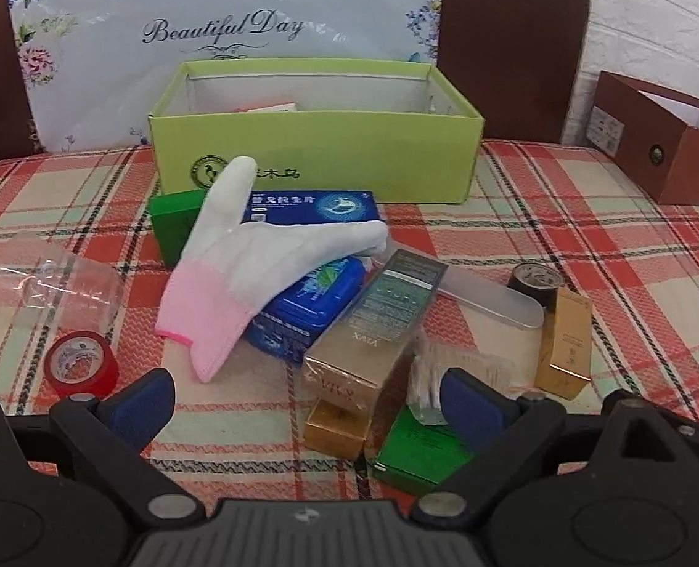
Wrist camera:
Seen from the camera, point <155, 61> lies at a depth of 42.3 cm.
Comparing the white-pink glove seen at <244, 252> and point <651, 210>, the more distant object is point <651, 210>.
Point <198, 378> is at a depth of 26.2 cm.
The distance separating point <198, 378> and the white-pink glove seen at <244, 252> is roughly 8.2 cm.
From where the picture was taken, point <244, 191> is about 28.1 cm away.
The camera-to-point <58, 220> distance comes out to 35.5 cm.
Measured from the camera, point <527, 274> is 33.5 cm away.
